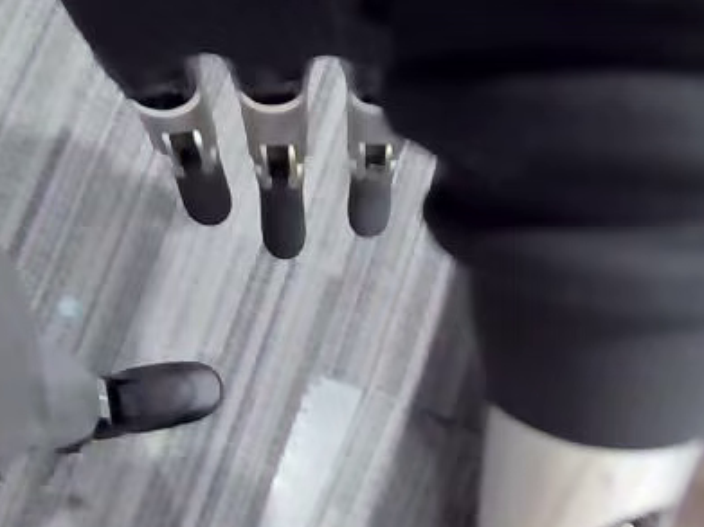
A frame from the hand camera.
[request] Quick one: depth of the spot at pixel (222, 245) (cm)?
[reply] 59.2 cm.
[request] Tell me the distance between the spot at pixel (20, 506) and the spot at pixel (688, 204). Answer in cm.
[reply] 62.7 cm.
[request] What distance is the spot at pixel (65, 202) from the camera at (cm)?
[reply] 56.2 cm.
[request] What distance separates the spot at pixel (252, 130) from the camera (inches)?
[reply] 5.8 in.
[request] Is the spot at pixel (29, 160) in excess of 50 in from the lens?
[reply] No.
